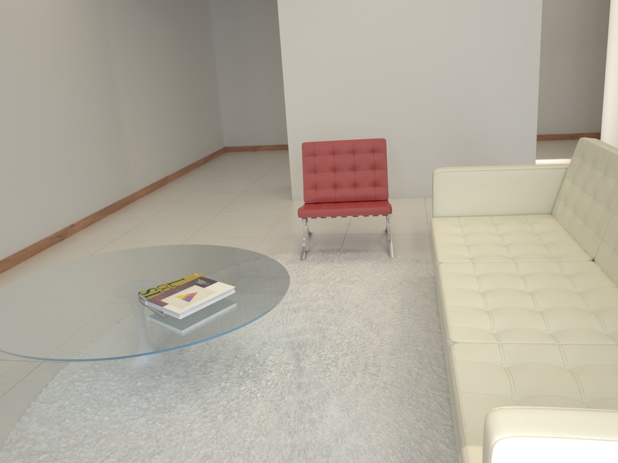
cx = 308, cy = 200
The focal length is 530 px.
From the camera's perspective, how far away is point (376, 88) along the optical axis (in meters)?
5.37

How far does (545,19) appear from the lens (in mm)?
8041

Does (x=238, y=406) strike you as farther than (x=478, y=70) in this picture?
No

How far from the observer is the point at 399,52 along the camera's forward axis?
5246mm

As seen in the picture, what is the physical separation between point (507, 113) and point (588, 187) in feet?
8.39

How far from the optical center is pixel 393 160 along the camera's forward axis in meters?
5.53

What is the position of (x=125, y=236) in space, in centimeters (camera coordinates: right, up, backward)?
(-170, -34, -497)

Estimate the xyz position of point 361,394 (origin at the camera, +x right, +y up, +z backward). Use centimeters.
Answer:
(24, -87, -238)

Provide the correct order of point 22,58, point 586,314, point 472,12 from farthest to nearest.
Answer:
point 472,12 → point 22,58 → point 586,314

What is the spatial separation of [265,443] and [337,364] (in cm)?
62

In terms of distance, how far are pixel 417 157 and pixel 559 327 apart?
3.61 metres

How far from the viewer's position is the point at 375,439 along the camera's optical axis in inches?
82.4

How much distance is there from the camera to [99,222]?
215 inches

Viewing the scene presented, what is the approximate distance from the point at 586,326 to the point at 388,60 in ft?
12.4

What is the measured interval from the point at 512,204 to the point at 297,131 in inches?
110

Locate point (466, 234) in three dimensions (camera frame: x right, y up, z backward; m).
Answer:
(0.91, -0.20, -3.10)

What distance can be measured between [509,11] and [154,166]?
14.6ft

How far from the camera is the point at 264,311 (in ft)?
7.71

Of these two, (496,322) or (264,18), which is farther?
(264,18)

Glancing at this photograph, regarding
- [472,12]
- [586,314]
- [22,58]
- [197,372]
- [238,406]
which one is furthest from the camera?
[472,12]

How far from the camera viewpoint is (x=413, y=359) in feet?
8.64

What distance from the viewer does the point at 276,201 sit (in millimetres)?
5860
